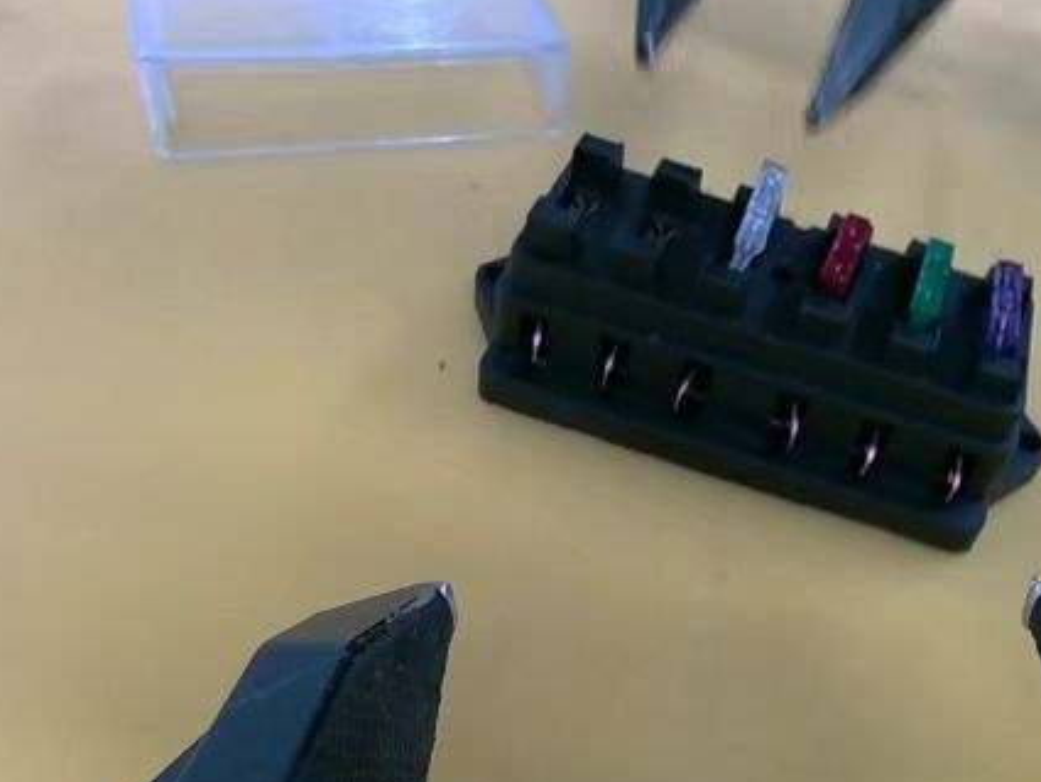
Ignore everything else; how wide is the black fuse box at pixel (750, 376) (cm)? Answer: 5.1cm.
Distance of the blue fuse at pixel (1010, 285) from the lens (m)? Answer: 0.182m.
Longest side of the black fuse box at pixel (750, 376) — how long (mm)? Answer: 98mm.
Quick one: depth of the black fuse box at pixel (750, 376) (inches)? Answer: 6.9in.
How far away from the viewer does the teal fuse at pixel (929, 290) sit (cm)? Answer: 17.6cm.
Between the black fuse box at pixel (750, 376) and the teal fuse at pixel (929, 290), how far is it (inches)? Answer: 1.4in.
